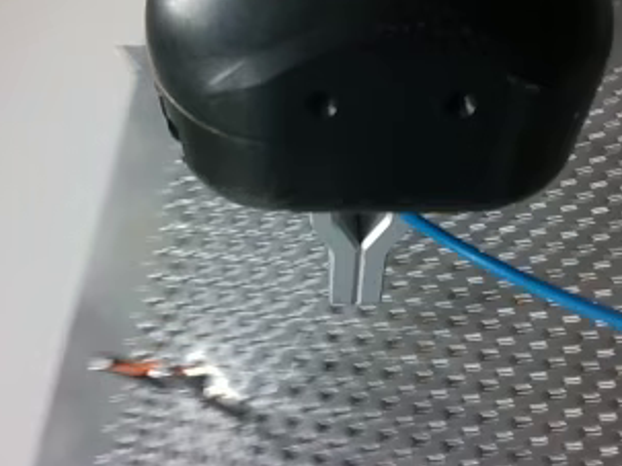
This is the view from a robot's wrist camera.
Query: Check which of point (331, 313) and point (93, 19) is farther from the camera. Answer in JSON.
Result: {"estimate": "point (93, 19)"}
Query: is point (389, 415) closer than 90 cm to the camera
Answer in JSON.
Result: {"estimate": true}
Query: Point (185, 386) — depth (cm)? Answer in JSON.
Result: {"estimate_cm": 42.2}
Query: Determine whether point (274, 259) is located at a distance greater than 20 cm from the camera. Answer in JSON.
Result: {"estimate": true}
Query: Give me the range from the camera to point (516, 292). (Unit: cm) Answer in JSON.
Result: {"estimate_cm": 41.5}
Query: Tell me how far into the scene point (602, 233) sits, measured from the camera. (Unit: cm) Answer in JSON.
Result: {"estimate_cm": 42.2}
